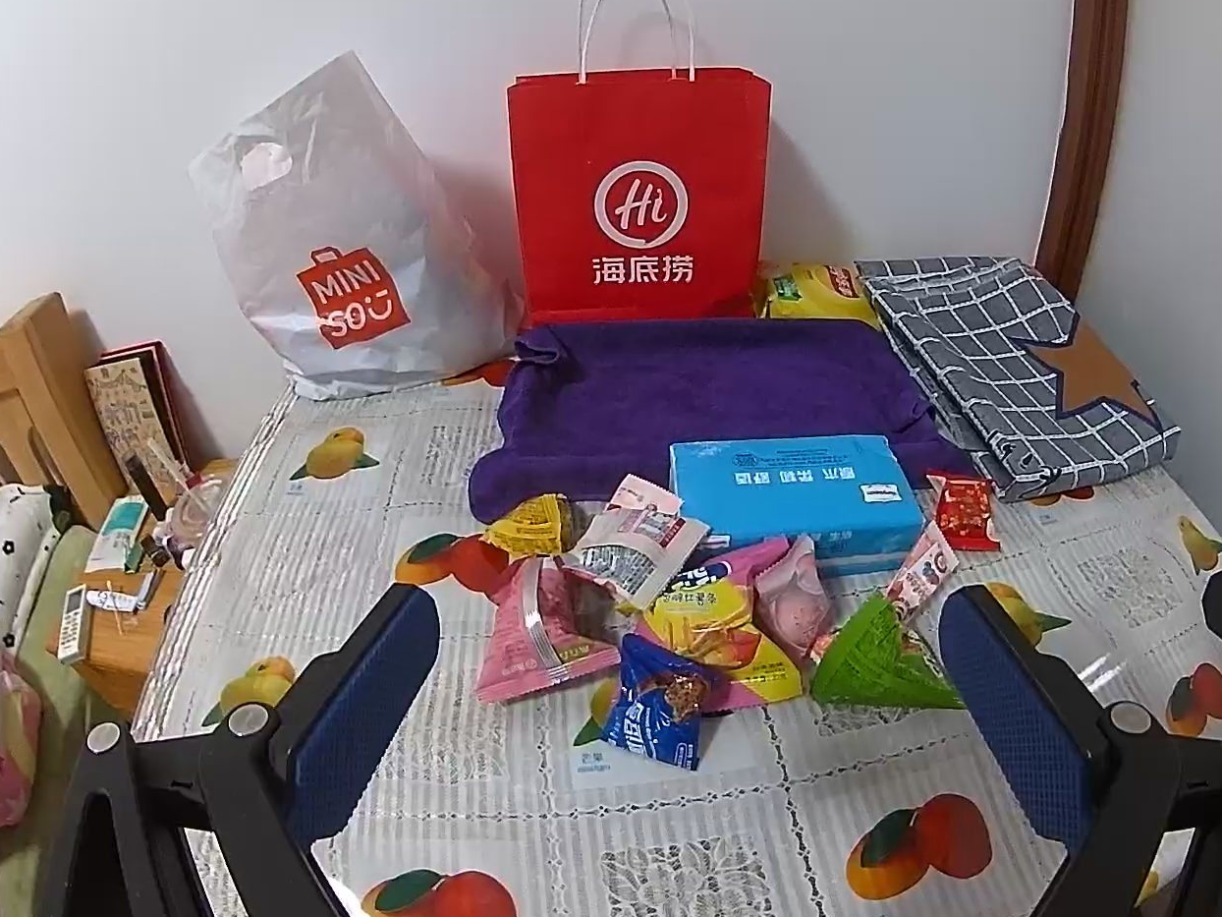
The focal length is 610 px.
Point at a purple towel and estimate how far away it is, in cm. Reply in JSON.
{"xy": [594, 406], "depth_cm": 52.9}
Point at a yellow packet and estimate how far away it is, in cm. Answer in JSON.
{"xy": [540, 526], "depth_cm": 35.7}
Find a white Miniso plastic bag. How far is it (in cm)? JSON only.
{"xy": [344, 247], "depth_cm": 43.8}
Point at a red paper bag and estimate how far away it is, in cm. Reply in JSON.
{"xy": [638, 176], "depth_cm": 50.6}
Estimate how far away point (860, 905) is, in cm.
21.3
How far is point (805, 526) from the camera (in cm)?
35.3
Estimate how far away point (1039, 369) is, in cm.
56.4
